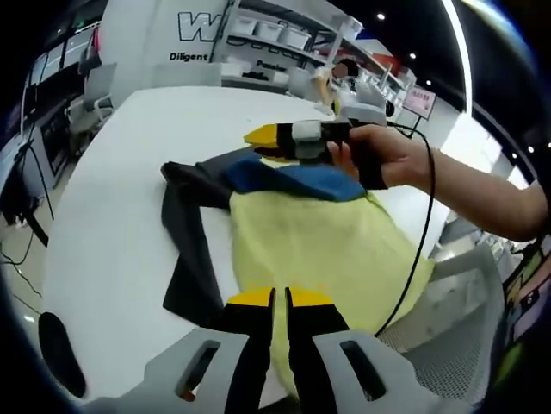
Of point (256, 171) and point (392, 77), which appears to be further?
point (392, 77)

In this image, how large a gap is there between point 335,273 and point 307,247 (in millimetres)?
52

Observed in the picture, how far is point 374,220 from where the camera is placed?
1.100 ft

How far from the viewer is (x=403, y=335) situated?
164 millimetres

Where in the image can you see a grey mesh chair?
[456,345]

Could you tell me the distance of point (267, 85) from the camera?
2.115 m

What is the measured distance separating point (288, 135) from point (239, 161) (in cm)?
10.3

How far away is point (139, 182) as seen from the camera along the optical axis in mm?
230

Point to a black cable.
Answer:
[429,213]

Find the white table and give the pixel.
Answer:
[112,198]

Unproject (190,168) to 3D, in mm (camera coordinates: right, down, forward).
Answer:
(-143, -62, 266)

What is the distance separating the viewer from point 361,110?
180 mm

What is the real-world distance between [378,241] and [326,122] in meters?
0.227

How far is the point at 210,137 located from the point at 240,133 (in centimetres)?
8.6

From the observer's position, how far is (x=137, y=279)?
0.140 meters

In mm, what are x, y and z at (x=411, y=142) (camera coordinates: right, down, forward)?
(151, -73, 158)

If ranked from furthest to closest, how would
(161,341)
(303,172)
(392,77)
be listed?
(392,77) → (303,172) → (161,341)

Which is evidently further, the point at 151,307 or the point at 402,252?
the point at 402,252

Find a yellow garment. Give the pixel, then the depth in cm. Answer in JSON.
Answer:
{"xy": [318, 241], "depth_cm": 25.4}

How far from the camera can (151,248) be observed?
0.563 ft

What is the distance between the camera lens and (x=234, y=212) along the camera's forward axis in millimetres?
230
